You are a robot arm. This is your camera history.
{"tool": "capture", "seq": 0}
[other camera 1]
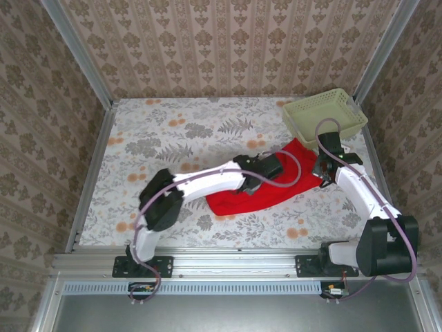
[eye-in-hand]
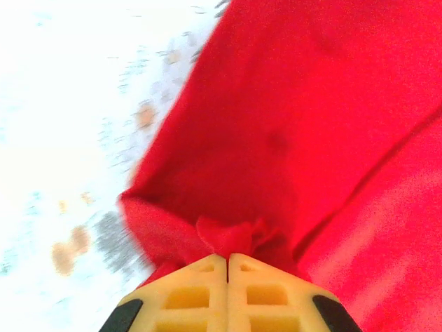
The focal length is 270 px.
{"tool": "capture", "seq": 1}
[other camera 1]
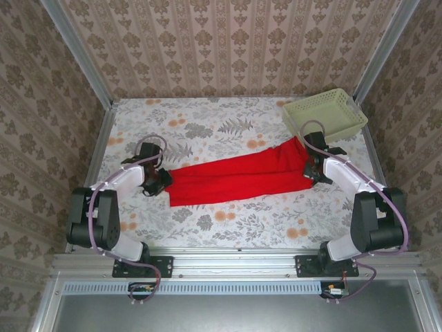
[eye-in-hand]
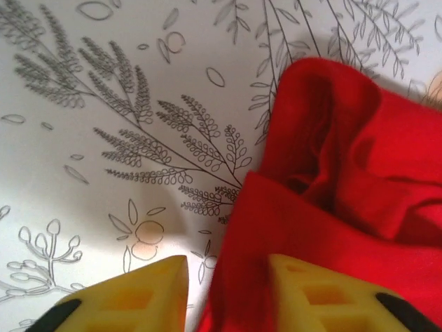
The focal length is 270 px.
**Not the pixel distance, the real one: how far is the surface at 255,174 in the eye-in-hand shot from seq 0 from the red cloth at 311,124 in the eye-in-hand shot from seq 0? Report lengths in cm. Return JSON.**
{"answer_cm": 4.5}

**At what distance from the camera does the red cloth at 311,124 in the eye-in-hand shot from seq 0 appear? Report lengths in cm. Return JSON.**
{"answer_cm": 15.6}

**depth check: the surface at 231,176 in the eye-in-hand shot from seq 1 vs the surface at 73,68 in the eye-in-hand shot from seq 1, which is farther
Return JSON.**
{"answer": "surface at 231,176 in the eye-in-hand shot from seq 1"}

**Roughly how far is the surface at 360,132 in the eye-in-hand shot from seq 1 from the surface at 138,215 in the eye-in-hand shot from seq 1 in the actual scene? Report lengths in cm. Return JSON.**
{"answer_cm": 8.2}

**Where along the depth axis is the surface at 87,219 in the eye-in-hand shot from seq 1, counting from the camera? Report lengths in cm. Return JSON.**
{"answer_cm": 9.7}

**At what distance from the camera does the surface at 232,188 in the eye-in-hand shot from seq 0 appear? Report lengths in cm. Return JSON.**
{"answer_cm": 18.0}

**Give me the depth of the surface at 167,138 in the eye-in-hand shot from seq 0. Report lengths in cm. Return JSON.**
{"answer_cm": 19.2}

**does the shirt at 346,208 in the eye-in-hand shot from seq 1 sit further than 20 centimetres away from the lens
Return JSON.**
{"answer": false}

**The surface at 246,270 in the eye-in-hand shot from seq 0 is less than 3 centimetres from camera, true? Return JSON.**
{"answer": false}

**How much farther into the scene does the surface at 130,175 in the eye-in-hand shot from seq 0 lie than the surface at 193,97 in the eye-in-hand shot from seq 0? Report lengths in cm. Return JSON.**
{"answer_cm": 4.2}

